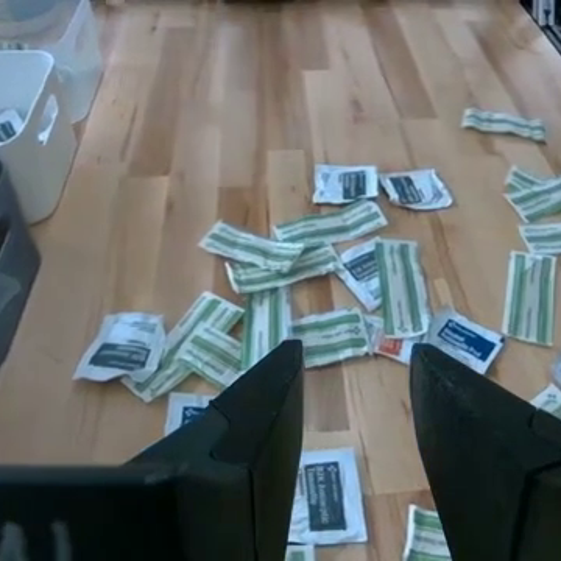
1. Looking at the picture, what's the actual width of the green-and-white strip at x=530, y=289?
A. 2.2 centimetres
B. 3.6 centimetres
B. 3.6 centimetres
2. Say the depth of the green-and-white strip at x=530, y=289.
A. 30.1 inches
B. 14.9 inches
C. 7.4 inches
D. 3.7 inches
B. 14.9 inches
